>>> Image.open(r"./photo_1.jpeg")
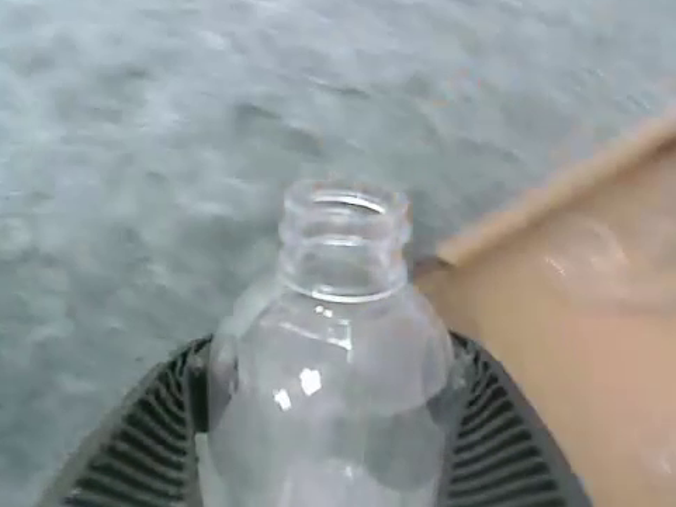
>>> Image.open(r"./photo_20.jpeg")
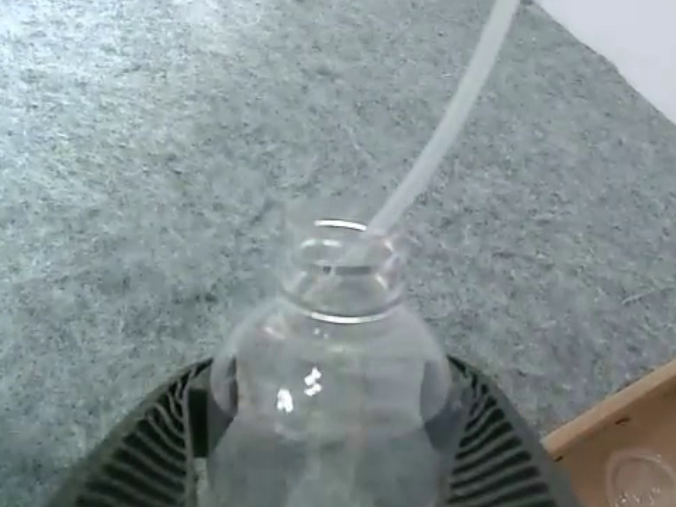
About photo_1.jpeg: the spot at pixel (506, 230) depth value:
26.3 cm
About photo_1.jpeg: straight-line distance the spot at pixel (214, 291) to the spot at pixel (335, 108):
9.4 cm
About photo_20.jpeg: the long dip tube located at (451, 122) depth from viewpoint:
38.4 cm
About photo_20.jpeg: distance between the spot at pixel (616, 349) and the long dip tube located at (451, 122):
16.2 cm
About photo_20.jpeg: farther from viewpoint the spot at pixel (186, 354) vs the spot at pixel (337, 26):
the spot at pixel (337, 26)
